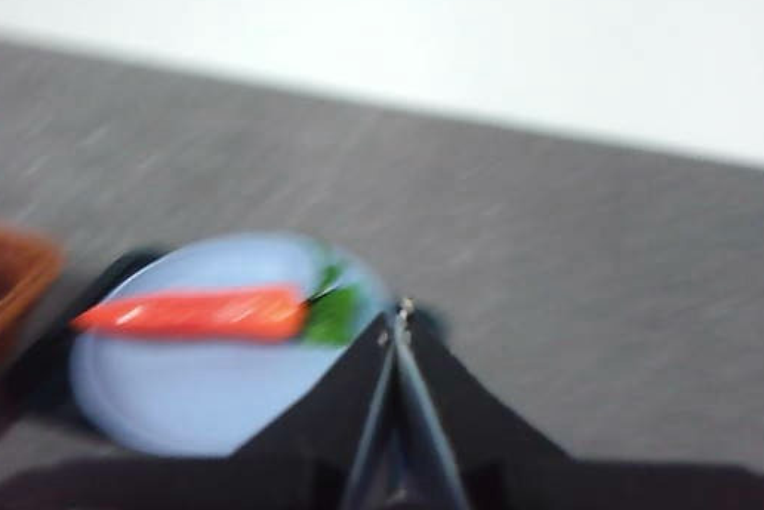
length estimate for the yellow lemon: Not in this picture.
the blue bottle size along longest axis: Can't see any blue bottle.
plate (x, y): (178,398)
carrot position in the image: (199,315)
